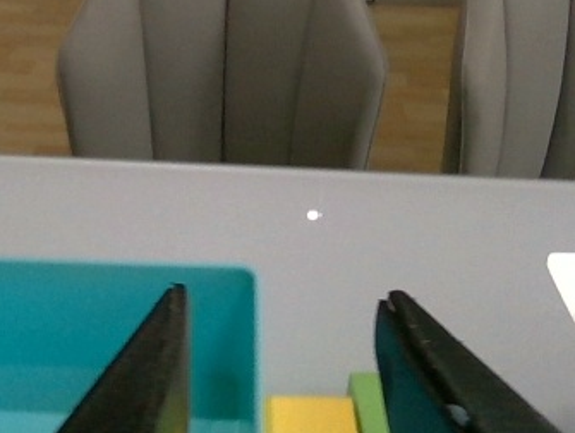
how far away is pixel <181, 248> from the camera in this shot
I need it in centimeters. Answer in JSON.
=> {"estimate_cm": 65.7}
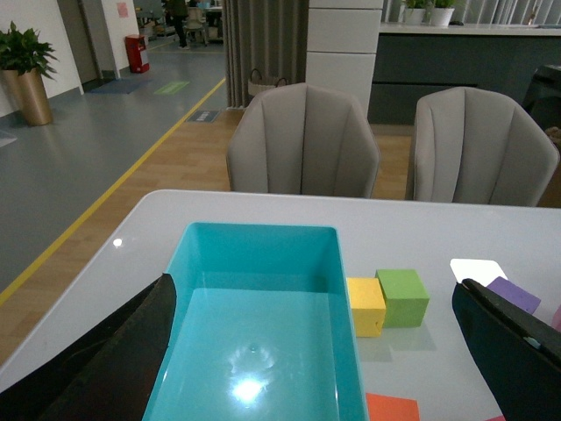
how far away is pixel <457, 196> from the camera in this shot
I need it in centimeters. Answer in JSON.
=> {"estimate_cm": 101.7}
